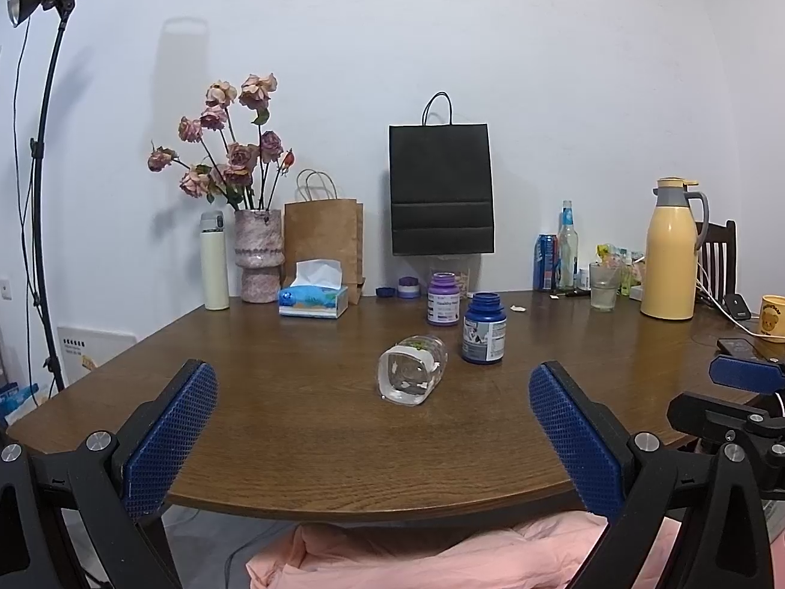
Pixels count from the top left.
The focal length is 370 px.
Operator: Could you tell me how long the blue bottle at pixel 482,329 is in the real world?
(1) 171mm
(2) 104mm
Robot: (2) 104mm
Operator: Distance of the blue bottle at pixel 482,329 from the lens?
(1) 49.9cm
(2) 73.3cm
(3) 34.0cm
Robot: (1) 49.9cm
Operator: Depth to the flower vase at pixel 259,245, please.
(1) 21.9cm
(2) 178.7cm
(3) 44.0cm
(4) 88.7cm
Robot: (4) 88.7cm
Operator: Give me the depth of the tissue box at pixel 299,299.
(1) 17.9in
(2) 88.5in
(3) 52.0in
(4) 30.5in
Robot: (4) 30.5in
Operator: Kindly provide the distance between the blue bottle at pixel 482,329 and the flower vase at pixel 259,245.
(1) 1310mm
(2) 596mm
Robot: (2) 596mm
